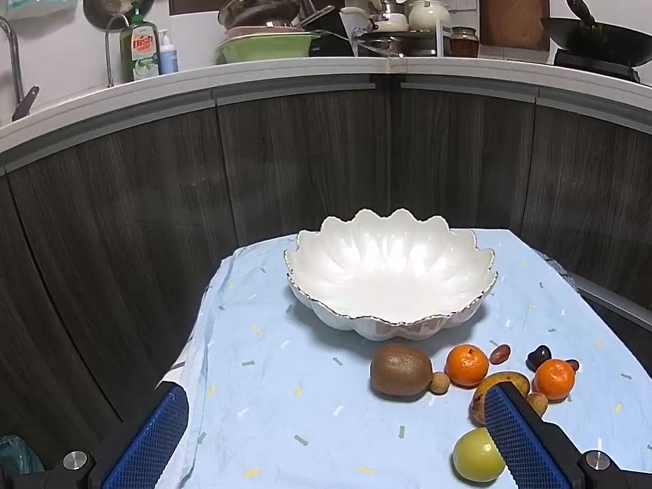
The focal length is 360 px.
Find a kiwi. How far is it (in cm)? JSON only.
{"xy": [400, 371], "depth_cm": 33.2}
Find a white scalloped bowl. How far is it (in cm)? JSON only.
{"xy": [397, 275], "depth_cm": 54.0}
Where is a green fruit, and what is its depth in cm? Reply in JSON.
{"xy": [479, 461], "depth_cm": 24.2}
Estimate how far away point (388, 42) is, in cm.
112.0
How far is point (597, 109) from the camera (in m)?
0.438
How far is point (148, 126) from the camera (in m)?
0.511
